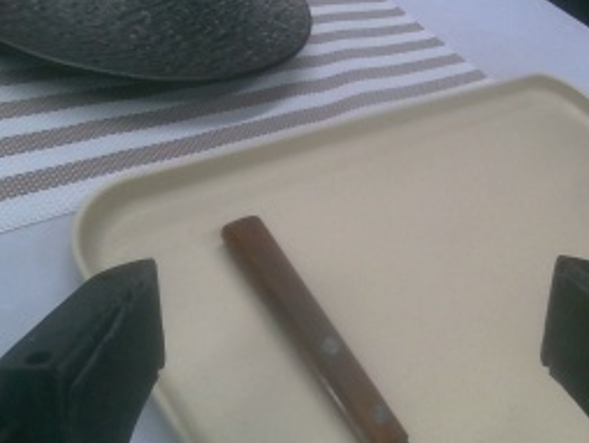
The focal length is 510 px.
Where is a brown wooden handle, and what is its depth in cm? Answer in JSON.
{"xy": [304, 330], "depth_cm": 17.6}
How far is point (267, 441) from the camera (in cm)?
15.4
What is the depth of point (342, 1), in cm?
39.0
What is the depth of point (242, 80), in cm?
28.0
